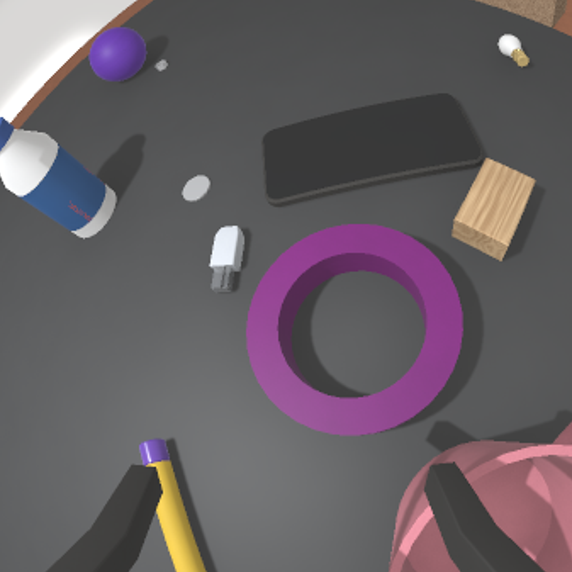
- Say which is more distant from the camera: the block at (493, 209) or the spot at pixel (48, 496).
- the spot at pixel (48, 496)
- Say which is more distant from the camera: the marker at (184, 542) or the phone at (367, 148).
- the phone
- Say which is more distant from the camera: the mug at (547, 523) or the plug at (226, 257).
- the plug
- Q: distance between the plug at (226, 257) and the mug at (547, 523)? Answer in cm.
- 24.2 cm
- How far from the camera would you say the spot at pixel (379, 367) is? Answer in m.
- 0.195 m
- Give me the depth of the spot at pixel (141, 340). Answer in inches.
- 9.9 in
